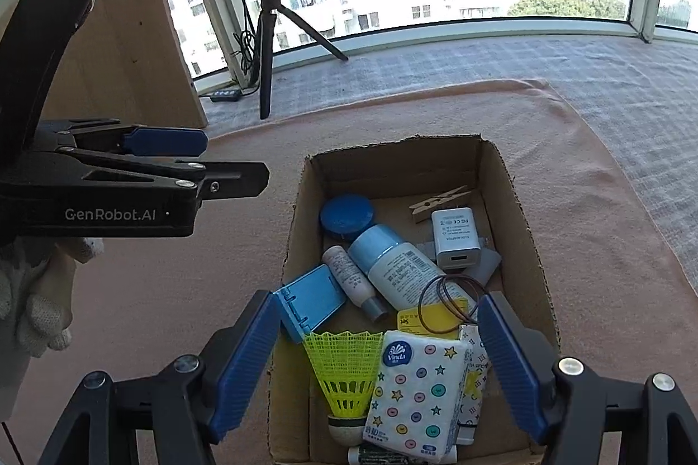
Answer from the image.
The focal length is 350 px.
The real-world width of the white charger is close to 4cm.
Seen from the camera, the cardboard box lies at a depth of 33cm.
